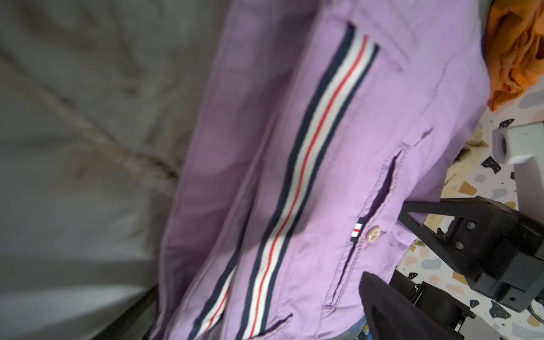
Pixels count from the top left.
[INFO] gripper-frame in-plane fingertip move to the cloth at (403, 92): 7 cm right; 8 cm up
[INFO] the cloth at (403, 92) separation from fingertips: 11 cm
